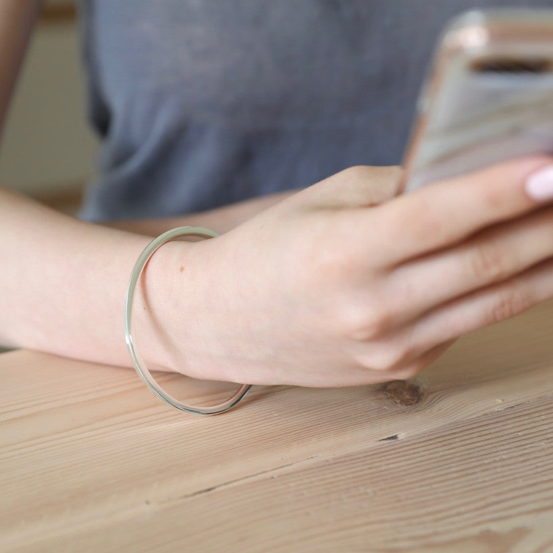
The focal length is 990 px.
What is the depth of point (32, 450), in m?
0.348
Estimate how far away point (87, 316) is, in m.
0.388
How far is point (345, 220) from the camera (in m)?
0.303
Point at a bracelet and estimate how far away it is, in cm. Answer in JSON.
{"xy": [128, 324], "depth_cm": 36.1}
